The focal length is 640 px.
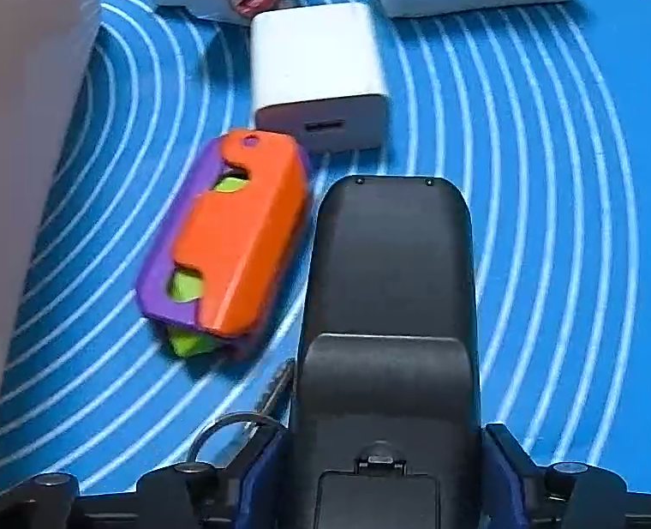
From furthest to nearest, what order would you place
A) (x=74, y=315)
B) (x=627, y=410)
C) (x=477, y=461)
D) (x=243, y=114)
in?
(x=243, y=114) > (x=74, y=315) > (x=627, y=410) > (x=477, y=461)

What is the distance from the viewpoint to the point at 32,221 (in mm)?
203

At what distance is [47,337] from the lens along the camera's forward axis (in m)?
0.197

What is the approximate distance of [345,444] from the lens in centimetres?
11.9

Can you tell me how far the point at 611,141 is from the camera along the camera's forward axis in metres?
0.223

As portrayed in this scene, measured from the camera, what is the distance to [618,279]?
0.194m

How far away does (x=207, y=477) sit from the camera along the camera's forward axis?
10.0 cm

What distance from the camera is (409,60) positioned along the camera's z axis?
0.249 metres

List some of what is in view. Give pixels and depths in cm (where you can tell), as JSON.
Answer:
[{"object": "black remote control", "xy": [387, 327], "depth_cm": 13.4}, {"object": "key ring", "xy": [237, 426]}, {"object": "blue mat", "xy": [601, 225], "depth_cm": 20.5}, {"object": "white charger", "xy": [319, 79], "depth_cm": 20.7}]

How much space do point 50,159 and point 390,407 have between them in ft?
0.527

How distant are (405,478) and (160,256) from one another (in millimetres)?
108

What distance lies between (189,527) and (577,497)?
0.179 ft

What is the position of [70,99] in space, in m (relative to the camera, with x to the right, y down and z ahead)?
(-0.101, -0.065, 0.234)

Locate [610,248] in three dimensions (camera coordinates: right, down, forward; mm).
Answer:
(95, -6, 200)

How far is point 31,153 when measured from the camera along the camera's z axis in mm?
199

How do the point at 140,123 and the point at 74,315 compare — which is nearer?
the point at 74,315

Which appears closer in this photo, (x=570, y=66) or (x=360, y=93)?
(x=360, y=93)

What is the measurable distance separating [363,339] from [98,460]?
9.7 cm
